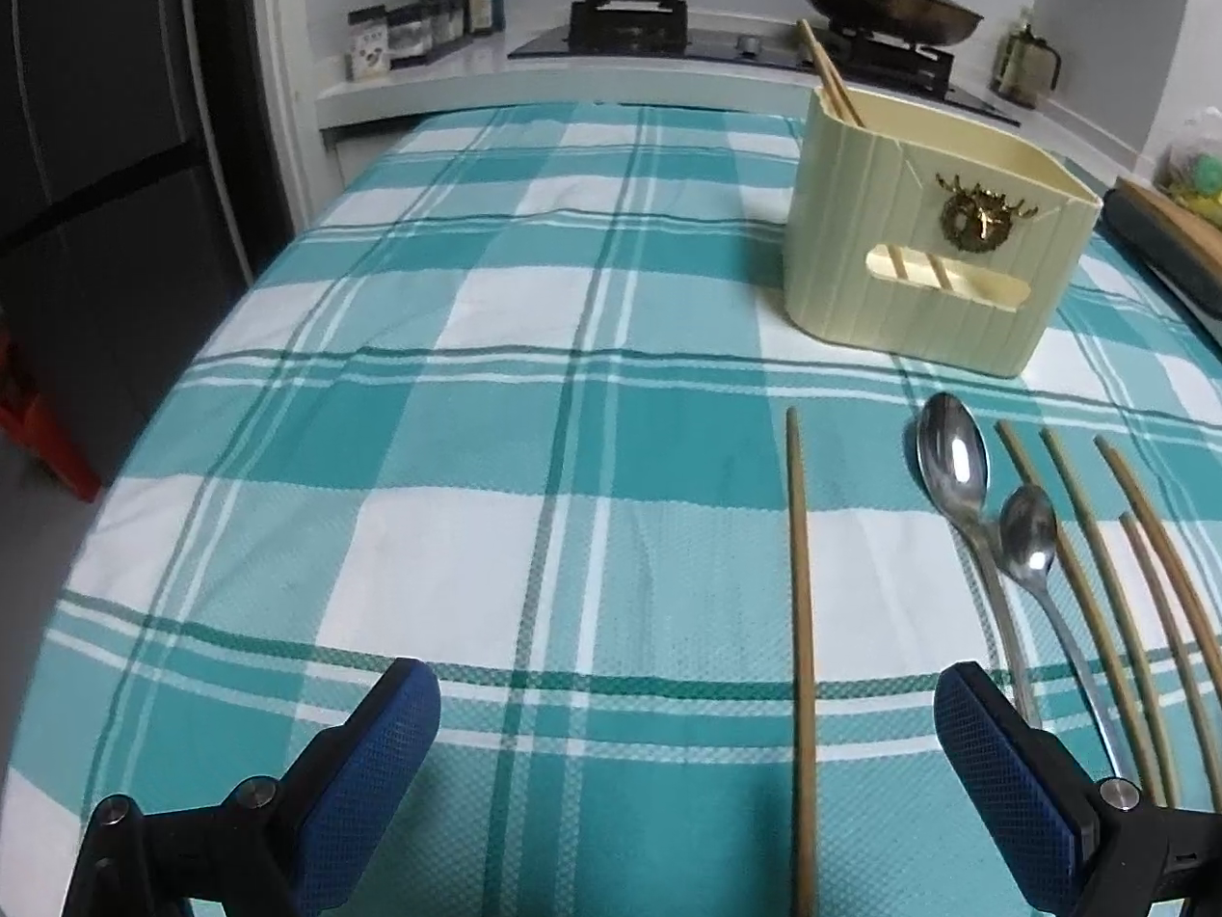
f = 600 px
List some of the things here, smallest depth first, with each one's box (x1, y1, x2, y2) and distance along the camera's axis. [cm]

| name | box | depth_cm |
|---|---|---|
| wooden chopstick | [1041, 428, 1181, 805] | 17.6 |
| silver spoon | [999, 485, 1138, 782] | 21.9 |
| wooden chopstick | [996, 421, 1160, 798] | 22.9 |
| silver spoon | [916, 392, 1040, 727] | 24.4 |
| cream utensil holder | [784, 90, 1101, 376] | 25.6 |
| wooden chopstick | [797, 18, 948, 291] | 29.6 |
| gas stove | [509, 2, 1020, 126] | 73.0 |
| glass kettle | [992, 10, 1063, 109] | 82.8 |

